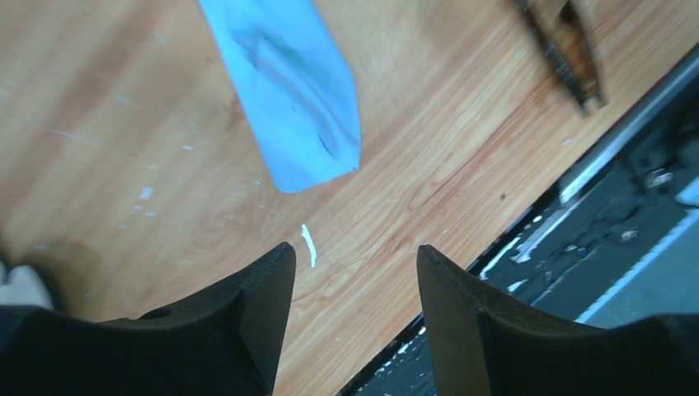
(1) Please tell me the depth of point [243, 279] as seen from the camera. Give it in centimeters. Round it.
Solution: 10 cm
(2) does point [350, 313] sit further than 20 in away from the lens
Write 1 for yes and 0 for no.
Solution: 0
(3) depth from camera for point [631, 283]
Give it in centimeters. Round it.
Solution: 33 cm
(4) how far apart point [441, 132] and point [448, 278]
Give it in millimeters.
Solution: 158 mm
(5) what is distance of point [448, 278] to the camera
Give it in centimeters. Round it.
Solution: 10 cm
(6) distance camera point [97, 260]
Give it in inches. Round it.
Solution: 9 in
